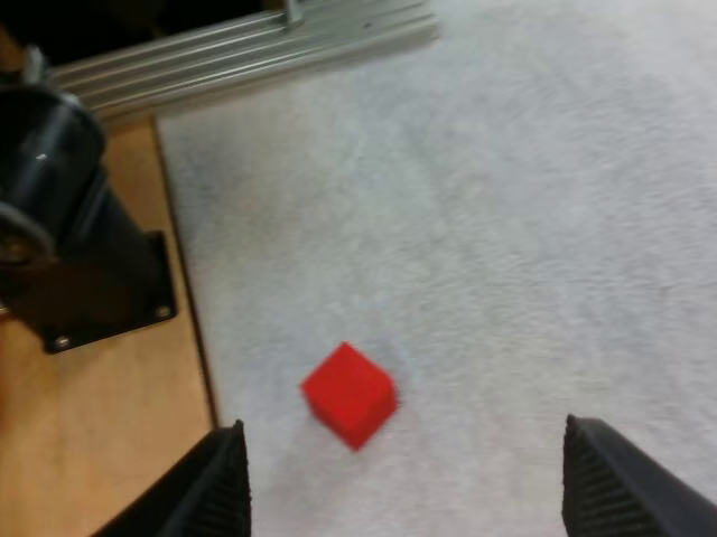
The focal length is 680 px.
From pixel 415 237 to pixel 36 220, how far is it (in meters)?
0.249

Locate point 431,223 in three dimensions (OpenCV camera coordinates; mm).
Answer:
(47, -40, 488)

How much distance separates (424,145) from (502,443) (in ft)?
0.797

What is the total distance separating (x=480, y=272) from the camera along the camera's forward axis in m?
0.461

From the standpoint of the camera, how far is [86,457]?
0.417m

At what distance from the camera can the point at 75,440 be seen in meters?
0.424

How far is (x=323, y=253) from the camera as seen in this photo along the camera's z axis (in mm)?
483

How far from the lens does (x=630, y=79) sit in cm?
54.7

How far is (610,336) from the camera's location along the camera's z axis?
16.73 inches

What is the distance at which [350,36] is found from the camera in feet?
1.933

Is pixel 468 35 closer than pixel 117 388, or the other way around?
pixel 117 388

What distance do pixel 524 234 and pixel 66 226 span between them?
0.953 ft

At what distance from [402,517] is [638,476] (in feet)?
1.000

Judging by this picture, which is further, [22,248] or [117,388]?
[117,388]

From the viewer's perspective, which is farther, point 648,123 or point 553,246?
point 648,123

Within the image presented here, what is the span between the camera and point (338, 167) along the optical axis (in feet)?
1.731

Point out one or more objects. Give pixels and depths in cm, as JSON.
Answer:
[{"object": "rail", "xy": [245, 44], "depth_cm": 59.6}, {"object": "red cube", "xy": [350, 395], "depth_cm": 37.9}]

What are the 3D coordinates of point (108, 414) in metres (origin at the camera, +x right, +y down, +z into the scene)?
(-0.162, 0.085, 0.431)
